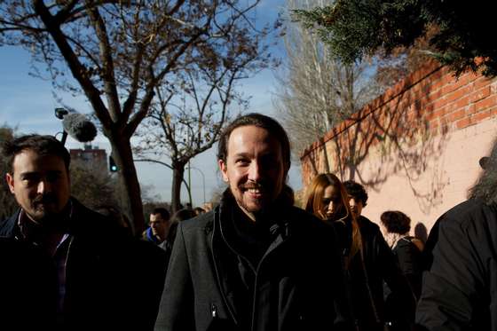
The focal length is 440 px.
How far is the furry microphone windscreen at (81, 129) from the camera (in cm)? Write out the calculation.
Endpoints: (63, 127), (96, 127)
Actual span ≈ 25.9 cm
Span in the image = 96 - 63 = 33 px
Depth = focal length * actual span / span in the image = 440 * 25.9 / 33 = 345.3 cm
